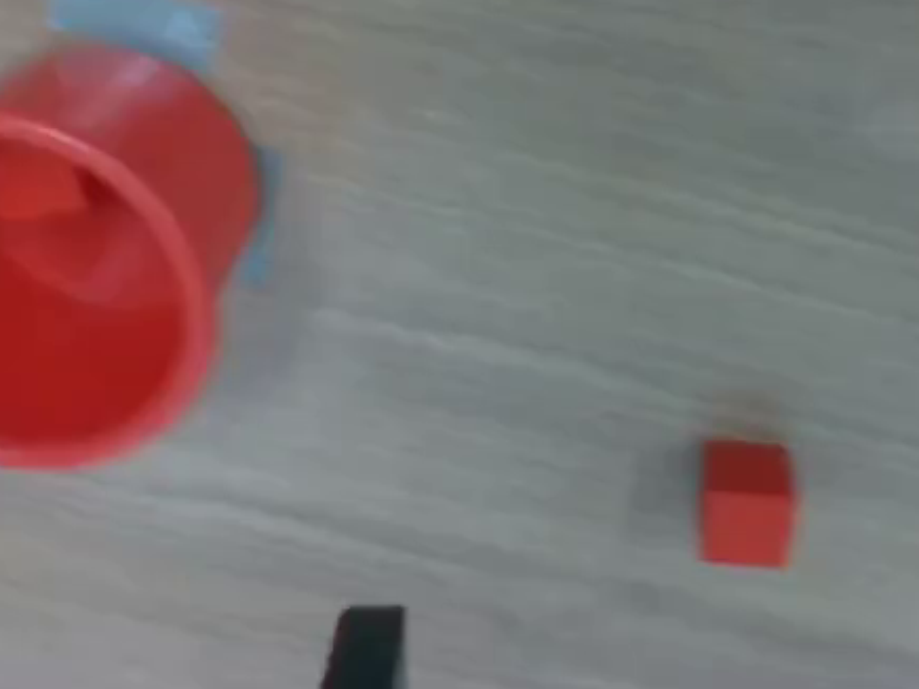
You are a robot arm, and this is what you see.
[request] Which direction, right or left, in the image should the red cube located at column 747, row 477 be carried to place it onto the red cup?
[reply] left
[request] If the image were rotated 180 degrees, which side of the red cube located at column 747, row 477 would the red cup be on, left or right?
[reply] right
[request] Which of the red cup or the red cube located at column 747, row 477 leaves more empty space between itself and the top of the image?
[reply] the red cube
